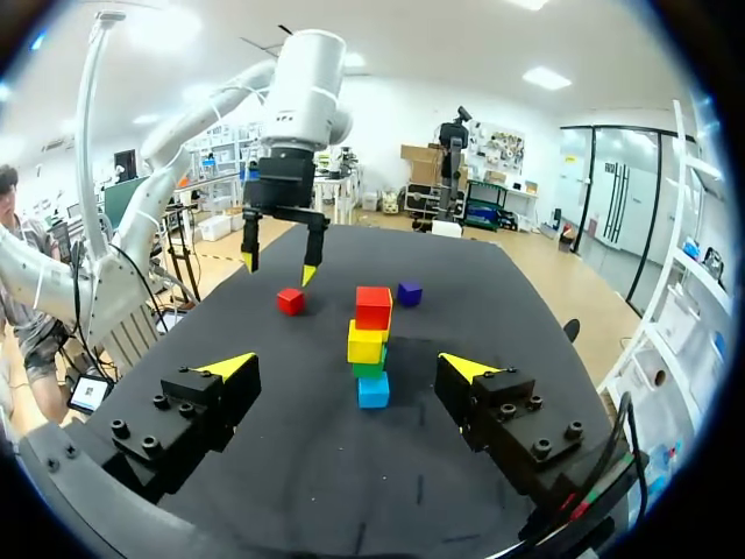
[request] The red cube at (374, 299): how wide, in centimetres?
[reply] 3.0
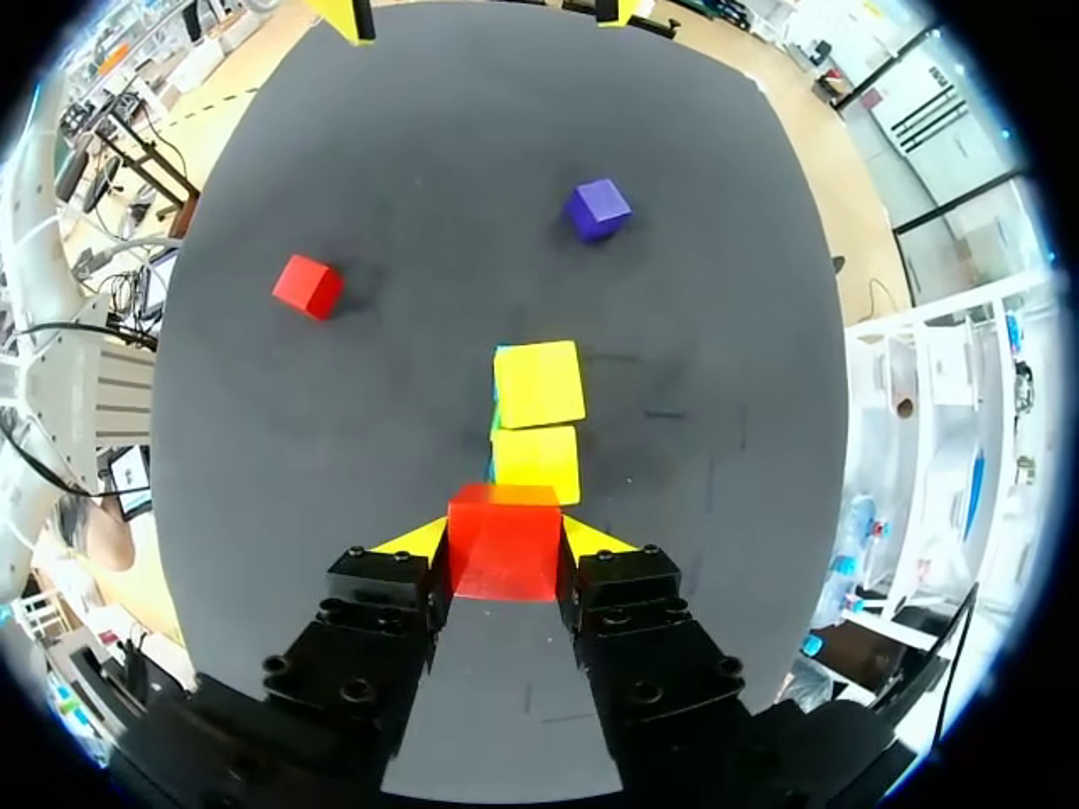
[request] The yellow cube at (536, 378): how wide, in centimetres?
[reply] 3.1
